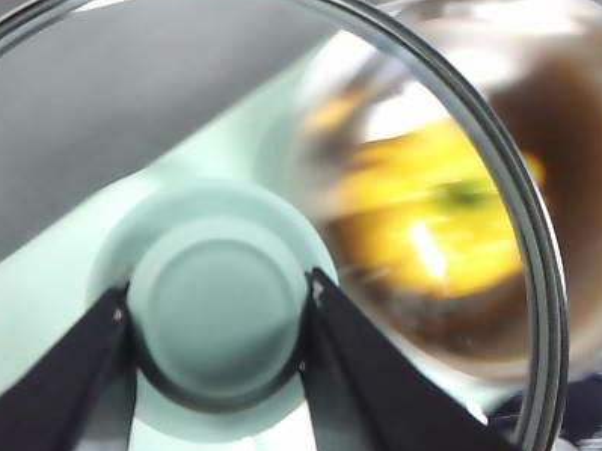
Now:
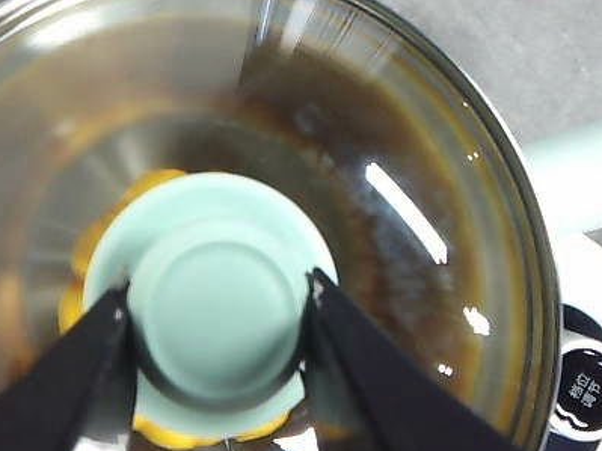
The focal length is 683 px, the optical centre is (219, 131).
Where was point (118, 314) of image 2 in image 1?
on the gripper
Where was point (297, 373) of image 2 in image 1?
moved
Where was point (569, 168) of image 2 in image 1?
out of view
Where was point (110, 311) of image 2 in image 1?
on the gripper
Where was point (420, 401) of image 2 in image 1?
on the gripper
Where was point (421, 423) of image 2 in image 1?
on the gripper
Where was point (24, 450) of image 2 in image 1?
on the gripper
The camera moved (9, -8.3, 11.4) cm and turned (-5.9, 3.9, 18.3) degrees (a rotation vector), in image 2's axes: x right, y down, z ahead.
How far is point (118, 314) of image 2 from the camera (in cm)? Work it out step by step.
In image 1: it moves with the camera, so can't triangulate
Depth ≈ 10.4 cm
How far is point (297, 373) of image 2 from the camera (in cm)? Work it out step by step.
In image 1: it moved, so can't triangulate
Depth ≈ 10.9 cm
